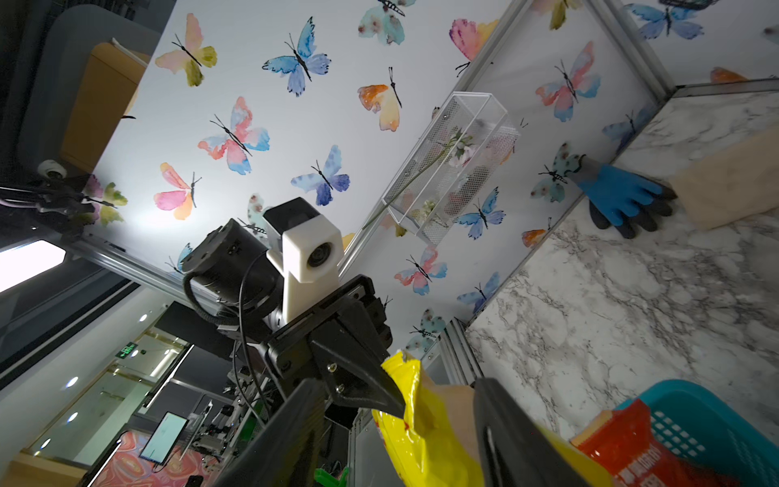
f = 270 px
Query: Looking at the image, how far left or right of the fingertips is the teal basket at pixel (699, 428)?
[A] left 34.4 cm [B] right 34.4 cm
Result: [B] right 34.4 cm
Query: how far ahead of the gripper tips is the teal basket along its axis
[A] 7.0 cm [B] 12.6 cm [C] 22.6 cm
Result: [B] 12.6 cm
